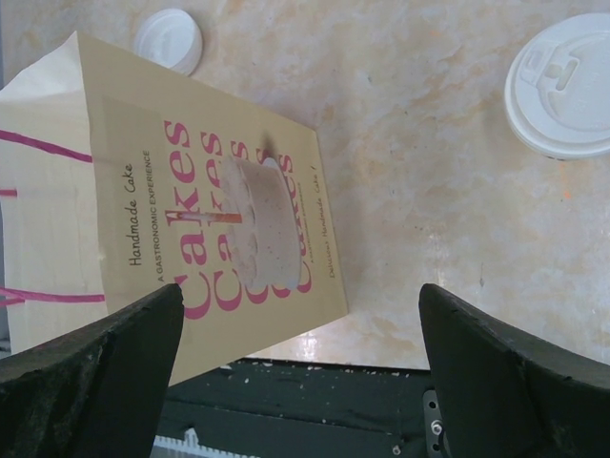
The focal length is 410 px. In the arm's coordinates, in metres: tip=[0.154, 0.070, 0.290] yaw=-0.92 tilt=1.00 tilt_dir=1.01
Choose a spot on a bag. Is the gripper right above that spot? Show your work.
Bag: at (192, 209)
Going straight down, the gripper lands at: (445, 263)
Offset right in the image: about -0.126 m
Offset up in the image: about 0.039 m
Image right, in the arm's axes = (cos(yaw), sin(yaw)) = (cos(-0.92), sin(-0.92)) = (0.606, -0.796)
Image up, in the arm's axes = (-sin(yaw), cos(yaw)) = (0.796, 0.606)
Move = offset right * image right + offset up * image up = -0.126 * (0.606, -0.796) + 0.039 * (0.796, 0.606) = (-0.045, 0.124) m
Target = tip + move = (0.154, 0.070) + (-0.045, 0.124) = (0.109, 0.194) m
Distance to move = sqrt((-0.045)^2 + 0.124^2) = 0.132 m
Lined up (within 0.02 m)? 0.132 >= 0.02, so no
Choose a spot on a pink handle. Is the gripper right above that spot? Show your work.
Pink handle: at (34, 296)
Going straight down, the gripper lands at: (445, 263)
Offset right in the image: about -0.142 m
Offset up in the image: about -0.010 m
Image right, in the arm's axes = (cos(yaw), sin(yaw)) = (cos(-0.92), sin(-0.92)) = (0.606, -0.796)
Image up, in the arm's axes = (-sin(yaw), cos(yaw)) = (0.796, 0.606)
Move = offset right * image right + offset up * image up = -0.142 * (0.606, -0.796) + (-0.010) * (0.796, 0.606) = (-0.094, 0.107) m
Target = tip + move = (0.154, 0.070) + (-0.094, 0.107) = (0.060, 0.177) m
Distance to move = sqrt((-0.094)^2 + 0.107^2) = 0.142 m
Lined up (within 0.02 m)? 0.142 >= 0.02, so no
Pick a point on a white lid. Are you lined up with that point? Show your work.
White lid: at (593, 71)
Going straight down, the gripper lands at: (445, 263)
Offset right in the image: about 0.110 m
Offset up in the image: about 0.121 m
Image right, in the arm's axes = (cos(yaw), sin(yaw)) = (cos(-0.92), sin(-0.92)) = (0.606, -0.796)
Image up, in the arm's axes = (-sin(yaw), cos(yaw)) = (0.796, 0.606)
Move = offset right * image right + offset up * image up = 0.110 * (0.606, -0.796) + 0.121 * (0.796, 0.606) = (0.163, -0.014) m
Target = tip + move = (0.154, 0.070) + (0.163, -0.014) = (0.317, 0.056) m
Distance to move = sqrt(0.163^2 + (-0.014)^2) = 0.164 m
Lined up (within 0.02 m)? 0.164 >= 0.02, so no
